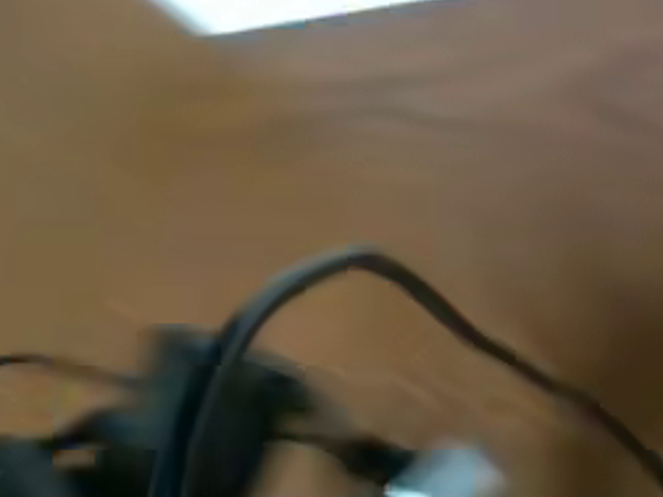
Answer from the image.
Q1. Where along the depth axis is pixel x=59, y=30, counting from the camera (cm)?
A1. I'd estimate 90.9 centimetres.

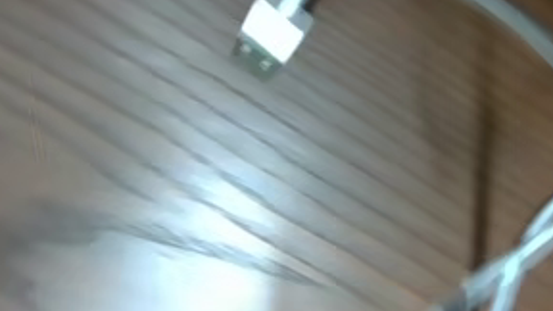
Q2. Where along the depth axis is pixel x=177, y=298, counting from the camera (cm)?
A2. I'd estimate 20.1 centimetres.

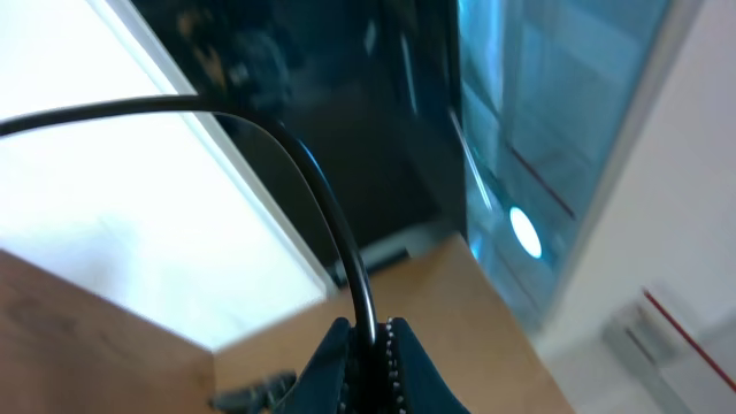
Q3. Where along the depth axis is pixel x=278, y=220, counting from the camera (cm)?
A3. I'd estimate 79.2 centimetres.

